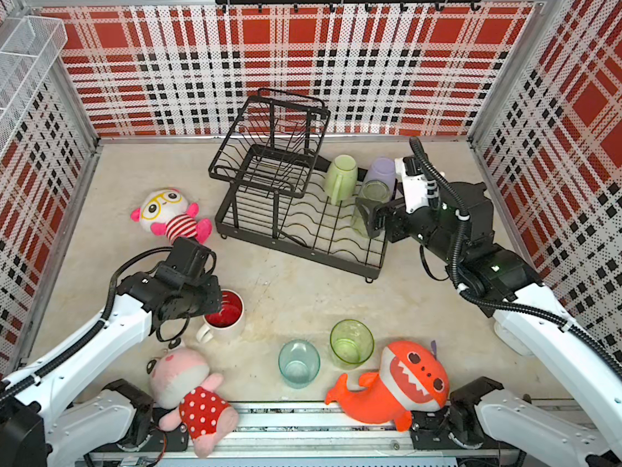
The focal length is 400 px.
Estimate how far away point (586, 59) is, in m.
0.839
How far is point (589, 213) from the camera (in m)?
0.839
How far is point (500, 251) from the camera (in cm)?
57.1
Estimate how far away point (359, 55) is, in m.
1.069
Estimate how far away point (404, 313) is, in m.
0.888
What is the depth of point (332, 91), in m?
1.176
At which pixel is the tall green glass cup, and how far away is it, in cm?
(369, 188), 91.6 cm
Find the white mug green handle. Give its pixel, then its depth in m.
(340, 180), 0.991 m
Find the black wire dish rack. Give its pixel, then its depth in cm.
(277, 195), 81.3 cm
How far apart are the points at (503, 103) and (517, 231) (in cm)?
35.2
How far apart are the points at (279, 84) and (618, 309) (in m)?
0.904
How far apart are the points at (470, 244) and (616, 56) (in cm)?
55.4
